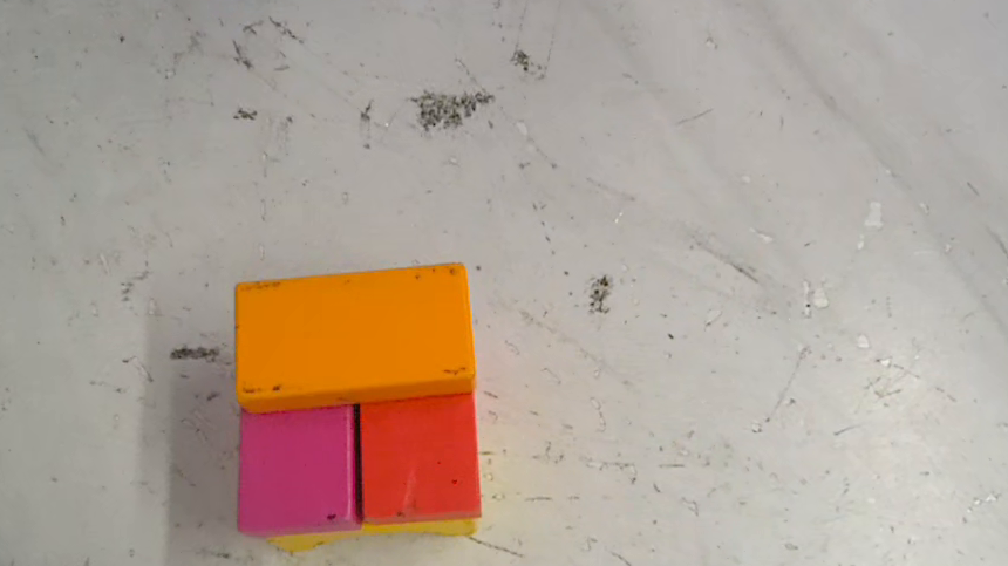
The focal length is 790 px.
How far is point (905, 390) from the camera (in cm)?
25.0
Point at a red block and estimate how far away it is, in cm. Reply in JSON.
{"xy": [420, 437], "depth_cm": 19.9}
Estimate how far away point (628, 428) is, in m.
0.246
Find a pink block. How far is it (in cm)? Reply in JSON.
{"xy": [294, 451], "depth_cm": 19.9}
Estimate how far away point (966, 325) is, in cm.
25.6
